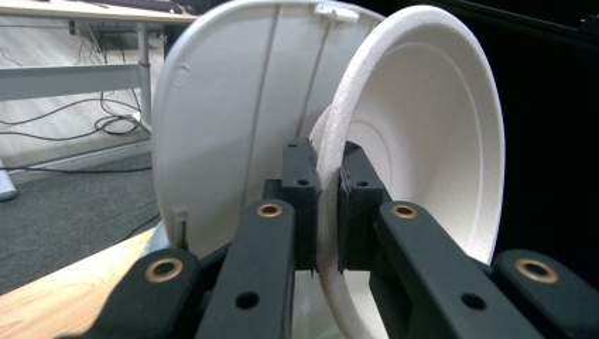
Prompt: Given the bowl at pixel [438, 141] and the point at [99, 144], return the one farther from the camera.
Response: The point at [99, 144]

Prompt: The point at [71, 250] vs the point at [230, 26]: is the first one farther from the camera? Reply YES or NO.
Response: YES

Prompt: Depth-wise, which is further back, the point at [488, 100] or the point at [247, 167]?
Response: The point at [488, 100]

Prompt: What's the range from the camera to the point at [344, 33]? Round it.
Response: About 15 centimetres

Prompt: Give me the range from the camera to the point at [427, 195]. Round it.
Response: About 21 centimetres

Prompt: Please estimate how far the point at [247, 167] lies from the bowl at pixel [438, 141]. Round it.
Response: About 13 centimetres

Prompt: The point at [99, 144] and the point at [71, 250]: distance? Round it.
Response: About 74 centimetres

